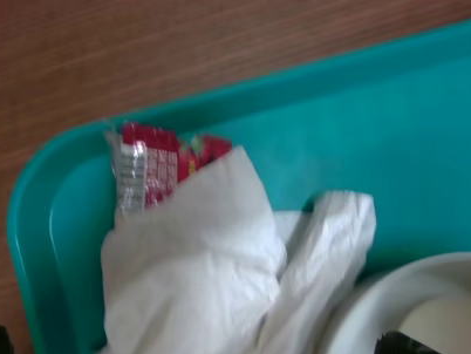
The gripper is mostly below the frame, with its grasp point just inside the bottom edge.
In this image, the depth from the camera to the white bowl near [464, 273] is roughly 0.155 meters.
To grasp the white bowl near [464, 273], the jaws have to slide right.
